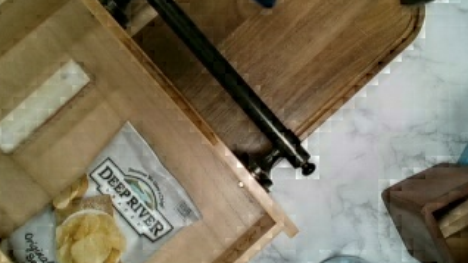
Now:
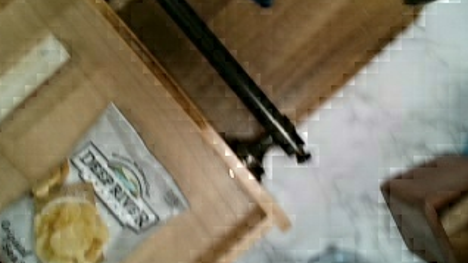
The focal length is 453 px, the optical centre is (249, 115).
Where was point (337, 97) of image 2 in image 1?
[339, 112]
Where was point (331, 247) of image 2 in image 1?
[336, 252]
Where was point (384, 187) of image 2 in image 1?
[386, 196]
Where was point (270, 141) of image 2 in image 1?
[276, 154]
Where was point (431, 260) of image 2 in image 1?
[431, 260]
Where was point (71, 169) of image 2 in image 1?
[90, 184]
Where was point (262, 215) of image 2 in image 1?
[270, 222]
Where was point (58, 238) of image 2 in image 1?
[78, 248]
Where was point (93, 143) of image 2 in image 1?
[111, 159]
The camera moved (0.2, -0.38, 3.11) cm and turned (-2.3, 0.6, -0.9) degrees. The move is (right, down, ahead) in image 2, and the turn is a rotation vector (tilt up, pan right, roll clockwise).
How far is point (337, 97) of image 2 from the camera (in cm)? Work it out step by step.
Same point in image 1: (339, 112)
Lens distortion: small
With the camera's turn undone = (339, 112) rotated by (2.3, -0.6, 0.9) degrees = (334, 95)
Shift in x = 334 - 337 = -3 px, too small to triangulate
Depth by eye ~ 51.0 cm
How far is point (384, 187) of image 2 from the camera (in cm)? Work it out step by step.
Same point in image 1: (386, 196)
Lens distortion: small
With the camera's turn undone = (386, 196) rotated by (2.3, -0.6, 0.9) degrees = (379, 179)
Shift in y = 179 - 187 = -8 px, too small to triangulate
Depth by eye ~ 49.8 cm
